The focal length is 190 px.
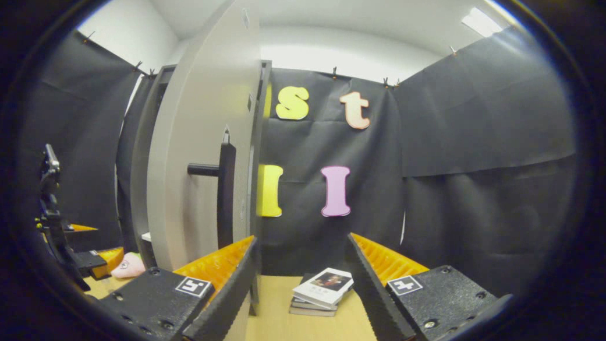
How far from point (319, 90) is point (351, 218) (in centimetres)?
92.8

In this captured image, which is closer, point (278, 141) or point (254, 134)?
point (254, 134)

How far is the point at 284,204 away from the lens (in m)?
0.948

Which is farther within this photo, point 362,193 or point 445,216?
point 362,193

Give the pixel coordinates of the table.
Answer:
(284, 331)

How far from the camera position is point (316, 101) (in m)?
1.116

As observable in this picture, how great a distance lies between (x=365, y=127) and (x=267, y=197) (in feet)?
2.457

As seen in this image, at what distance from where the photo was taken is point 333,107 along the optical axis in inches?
43.64

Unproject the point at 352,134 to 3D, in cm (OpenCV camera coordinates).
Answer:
(29.9, -24.1, 107.9)

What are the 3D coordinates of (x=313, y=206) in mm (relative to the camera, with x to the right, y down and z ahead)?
(56, 214, 974)

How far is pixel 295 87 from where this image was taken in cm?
112.1

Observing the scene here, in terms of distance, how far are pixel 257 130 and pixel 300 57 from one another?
119.4 centimetres

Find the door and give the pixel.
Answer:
(203, 155)

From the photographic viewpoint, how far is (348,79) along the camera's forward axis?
3.857ft

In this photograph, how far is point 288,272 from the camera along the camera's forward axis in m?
0.857

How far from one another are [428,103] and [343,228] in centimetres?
95.9

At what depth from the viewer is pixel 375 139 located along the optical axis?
1.070m

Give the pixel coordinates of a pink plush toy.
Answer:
(127, 267)

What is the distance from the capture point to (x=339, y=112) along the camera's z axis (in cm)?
110.2

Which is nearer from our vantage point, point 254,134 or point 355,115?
point 254,134
